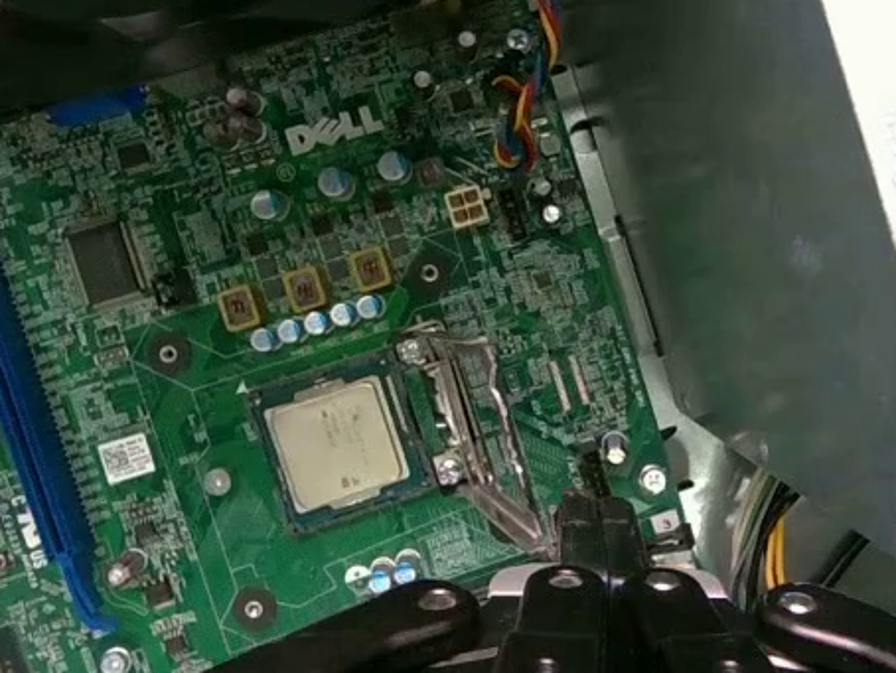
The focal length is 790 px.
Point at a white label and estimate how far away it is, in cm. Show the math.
Location: (125, 454)
Edges: (102, 466), (149, 451)
Size in the image = sqrt((149 - 102)^2 + (466 - 451)^2) = 49 px
Real size: about 1.3 cm
Depth = focal length * real size / size in the image = 790 * 1.3 / 49 = 21.0 cm
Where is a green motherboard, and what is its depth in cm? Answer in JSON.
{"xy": [328, 340], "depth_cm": 21.8}
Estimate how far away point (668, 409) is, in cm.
24.0
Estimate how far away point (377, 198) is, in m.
0.22
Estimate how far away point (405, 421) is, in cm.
21.8
